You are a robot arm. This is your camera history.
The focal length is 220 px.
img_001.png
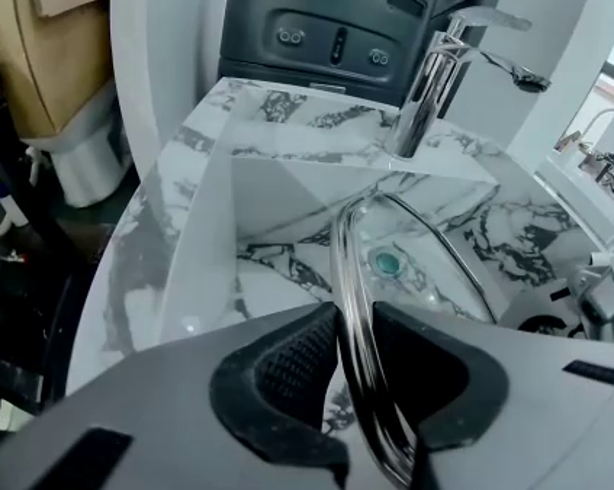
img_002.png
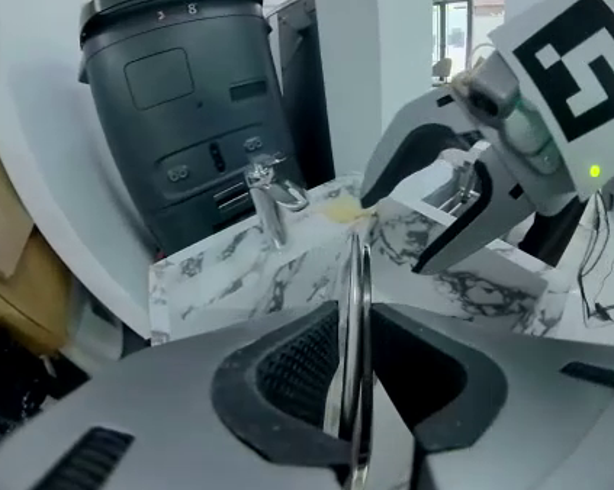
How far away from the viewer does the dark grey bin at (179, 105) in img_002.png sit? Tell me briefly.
Somewhere near 19.3 in.

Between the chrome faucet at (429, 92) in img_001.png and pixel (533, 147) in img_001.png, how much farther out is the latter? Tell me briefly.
6.1 in, approximately.

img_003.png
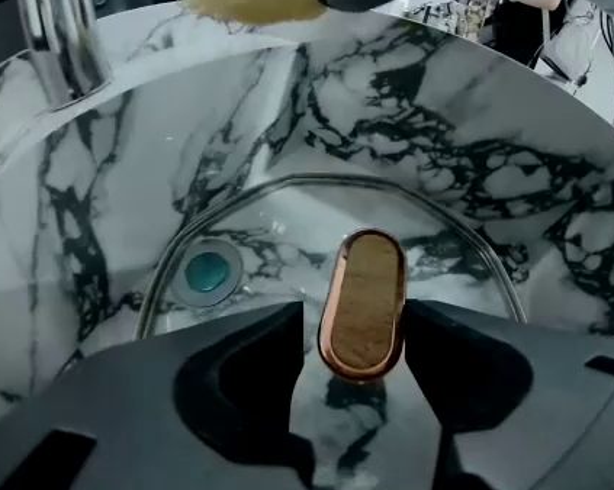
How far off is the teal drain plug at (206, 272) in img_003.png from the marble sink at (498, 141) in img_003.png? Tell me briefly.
Best guess: 11.2 in.

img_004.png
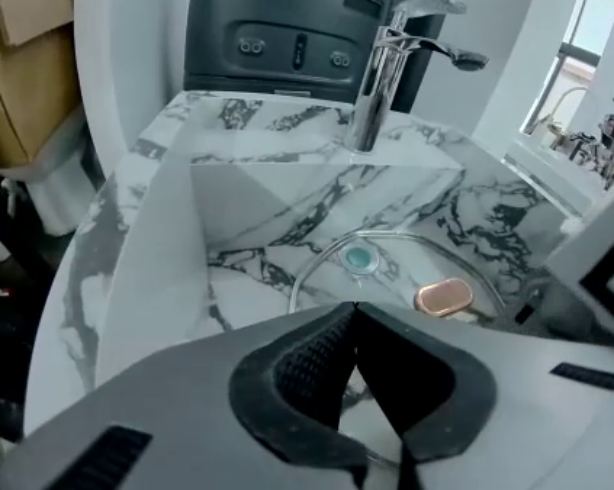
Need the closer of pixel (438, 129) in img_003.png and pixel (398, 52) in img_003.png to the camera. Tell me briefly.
That's pixel (398, 52) in img_003.png.

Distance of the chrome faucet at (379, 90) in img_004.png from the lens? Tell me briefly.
Roughly 7.7 in.

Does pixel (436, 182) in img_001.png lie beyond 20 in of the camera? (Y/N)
N

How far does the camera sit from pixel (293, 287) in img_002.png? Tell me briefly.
That's 16.9 in.

